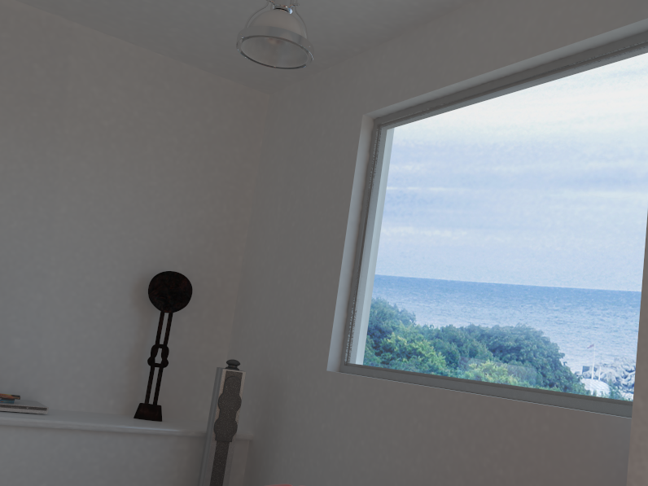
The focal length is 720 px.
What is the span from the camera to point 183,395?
5829 mm

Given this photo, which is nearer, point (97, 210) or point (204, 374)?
point (97, 210)

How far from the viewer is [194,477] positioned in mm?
5205

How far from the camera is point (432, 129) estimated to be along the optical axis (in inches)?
182

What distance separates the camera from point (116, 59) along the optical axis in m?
5.70

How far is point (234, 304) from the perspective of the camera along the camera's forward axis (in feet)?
20.1

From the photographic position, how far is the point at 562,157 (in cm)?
368

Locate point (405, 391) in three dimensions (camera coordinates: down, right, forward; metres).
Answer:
(0.86, 0.47, 4.12)

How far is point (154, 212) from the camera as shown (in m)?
5.79

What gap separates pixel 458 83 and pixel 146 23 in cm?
243

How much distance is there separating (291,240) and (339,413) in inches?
59.4

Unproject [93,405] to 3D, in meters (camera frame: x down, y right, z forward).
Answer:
(1.21, -1.72, 5.44)

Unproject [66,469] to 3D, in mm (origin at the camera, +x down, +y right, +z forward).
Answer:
(1471, -1673, 4732)

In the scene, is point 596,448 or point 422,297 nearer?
point 596,448

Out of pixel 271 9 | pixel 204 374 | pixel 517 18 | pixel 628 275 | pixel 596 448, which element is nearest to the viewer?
pixel 596 448

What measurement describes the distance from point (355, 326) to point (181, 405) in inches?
71.3

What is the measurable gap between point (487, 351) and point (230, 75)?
11.3 ft

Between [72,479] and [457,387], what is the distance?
263 centimetres

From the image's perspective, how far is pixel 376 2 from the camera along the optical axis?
454 cm

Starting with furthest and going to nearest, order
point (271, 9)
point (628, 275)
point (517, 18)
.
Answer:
point (517, 18) → point (271, 9) → point (628, 275)

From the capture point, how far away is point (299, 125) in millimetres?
5843

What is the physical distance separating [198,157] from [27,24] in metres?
1.57

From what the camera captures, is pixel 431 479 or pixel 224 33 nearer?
pixel 431 479
